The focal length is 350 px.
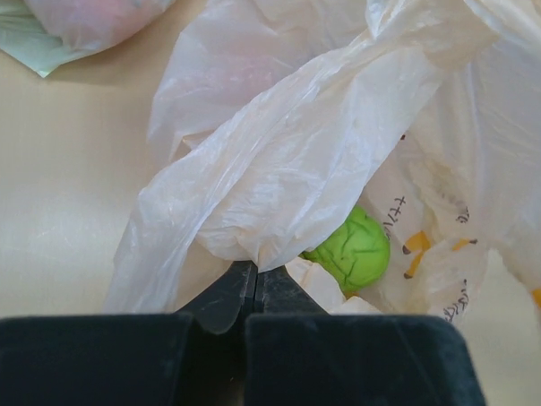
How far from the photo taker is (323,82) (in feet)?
0.429

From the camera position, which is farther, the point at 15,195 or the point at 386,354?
the point at 15,195

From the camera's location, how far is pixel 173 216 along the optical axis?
0.124m

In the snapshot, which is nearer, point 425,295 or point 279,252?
point 279,252

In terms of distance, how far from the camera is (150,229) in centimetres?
12.7

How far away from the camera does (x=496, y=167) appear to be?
21.6 centimetres

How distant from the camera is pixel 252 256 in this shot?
11.9cm

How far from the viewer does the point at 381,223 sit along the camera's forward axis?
267mm

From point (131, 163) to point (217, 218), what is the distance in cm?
18.3

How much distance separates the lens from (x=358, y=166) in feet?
0.428

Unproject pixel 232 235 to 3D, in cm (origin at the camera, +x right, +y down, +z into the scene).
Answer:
(-1.3, 1.1, 12.0)

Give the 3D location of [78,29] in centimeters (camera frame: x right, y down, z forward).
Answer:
(-12.2, -11.1, 22.5)

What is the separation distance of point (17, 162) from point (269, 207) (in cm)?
22.5

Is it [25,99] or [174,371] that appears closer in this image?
[174,371]

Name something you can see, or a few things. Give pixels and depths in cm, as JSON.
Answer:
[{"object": "wrinkled green fruit", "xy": [354, 250], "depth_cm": 23.9}]

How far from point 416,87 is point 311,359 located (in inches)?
5.65

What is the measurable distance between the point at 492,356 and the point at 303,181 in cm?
33.6

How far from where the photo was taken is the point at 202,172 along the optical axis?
0.409 feet
